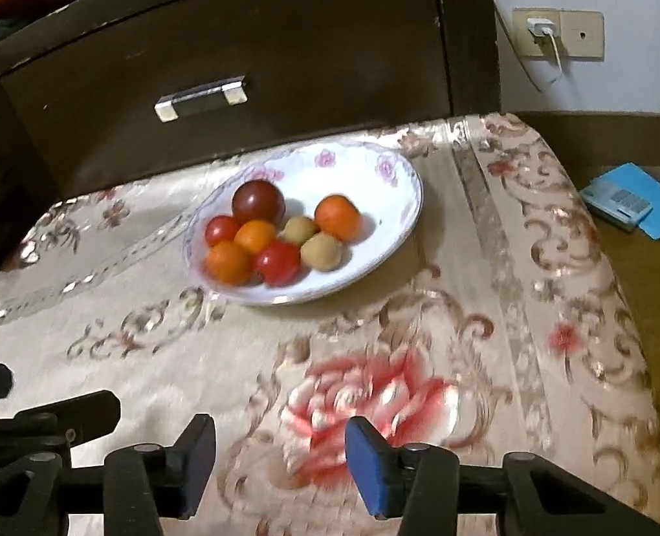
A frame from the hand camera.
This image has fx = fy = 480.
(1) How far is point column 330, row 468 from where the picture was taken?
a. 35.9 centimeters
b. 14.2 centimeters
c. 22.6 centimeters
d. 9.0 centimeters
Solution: c
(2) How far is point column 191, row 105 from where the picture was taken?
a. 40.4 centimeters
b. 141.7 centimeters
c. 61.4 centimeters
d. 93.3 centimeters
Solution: a
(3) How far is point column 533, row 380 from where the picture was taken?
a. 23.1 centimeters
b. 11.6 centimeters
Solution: a
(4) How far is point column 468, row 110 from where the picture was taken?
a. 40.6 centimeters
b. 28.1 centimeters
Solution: a
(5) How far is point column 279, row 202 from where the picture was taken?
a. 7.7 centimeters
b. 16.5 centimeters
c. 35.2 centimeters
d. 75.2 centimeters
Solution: c
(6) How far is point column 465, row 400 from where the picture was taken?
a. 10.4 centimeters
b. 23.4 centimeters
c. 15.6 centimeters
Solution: b
